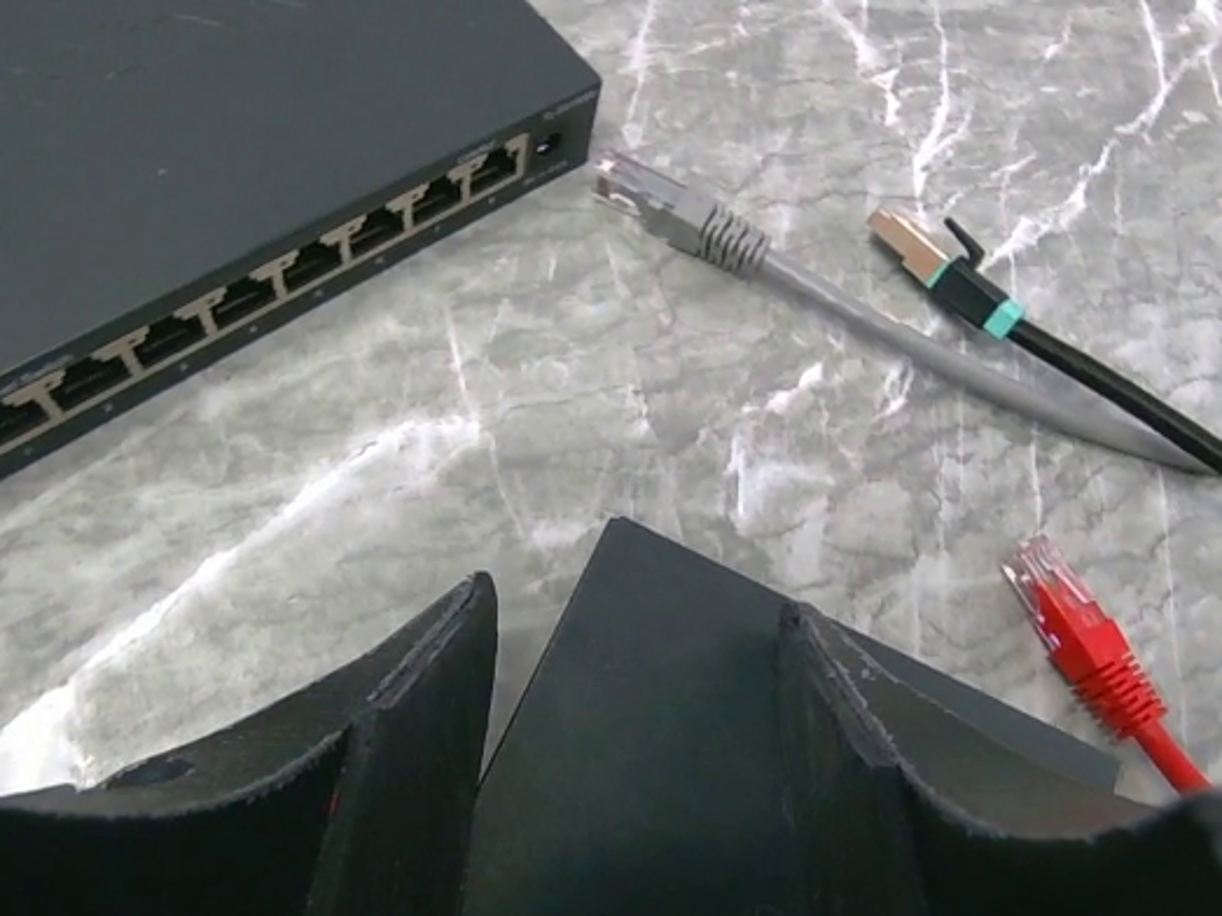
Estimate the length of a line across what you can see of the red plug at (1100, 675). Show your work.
Real span ≈ 1.4 cm
Edges: (1075, 694), (1132, 653)
Apparent span = √((1132 − 1075)² + (694 − 653)²) = 70 px
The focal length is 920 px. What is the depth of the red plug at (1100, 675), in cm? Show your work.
Distance from the camera = focal length × real span ÷ apparent span = 920 × 1.4 ÷ 70 = 18.4 cm
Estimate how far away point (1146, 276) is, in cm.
24.6
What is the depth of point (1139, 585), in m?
0.207
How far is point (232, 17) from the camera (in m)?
0.176
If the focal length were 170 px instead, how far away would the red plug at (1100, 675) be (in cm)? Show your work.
Distance from the camera = focal length × real span ÷ apparent span = 170 × 1.4 ÷ 70 = 3.4 cm
